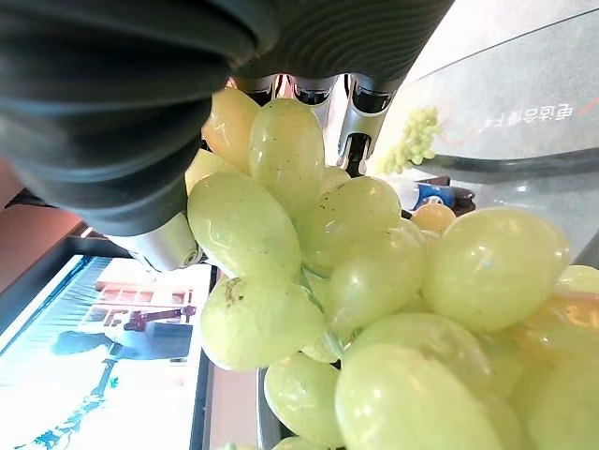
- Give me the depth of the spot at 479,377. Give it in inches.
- 2.4 in.
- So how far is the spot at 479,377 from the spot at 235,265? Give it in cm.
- 5.8 cm.
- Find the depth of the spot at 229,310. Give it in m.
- 0.071 m.
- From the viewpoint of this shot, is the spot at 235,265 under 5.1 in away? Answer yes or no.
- Yes.
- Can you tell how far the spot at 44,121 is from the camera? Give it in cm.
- 4.3 cm.
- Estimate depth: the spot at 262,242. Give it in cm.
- 7.1 cm.
